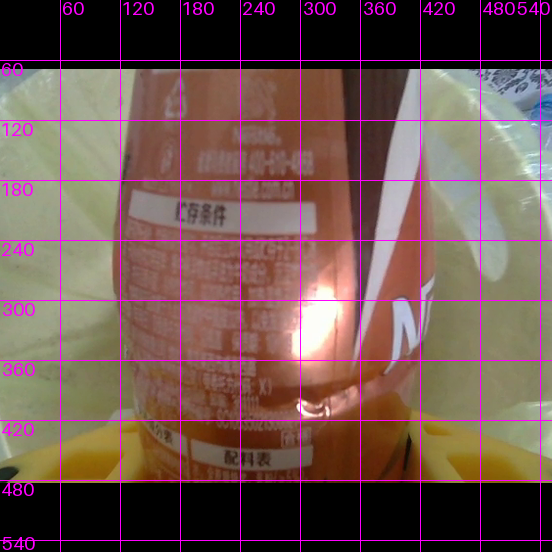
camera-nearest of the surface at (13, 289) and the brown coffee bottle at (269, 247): The brown coffee bottle at (269, 247).
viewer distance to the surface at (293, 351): 4.8 centimetres.
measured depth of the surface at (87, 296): 26.2 centimetres.
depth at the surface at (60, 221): 22.8 centimetres.
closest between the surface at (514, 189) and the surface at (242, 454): The surface at (242, 454).
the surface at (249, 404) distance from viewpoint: 4.8 centimetres.
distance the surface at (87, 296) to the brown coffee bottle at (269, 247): 25.0 centimetres.
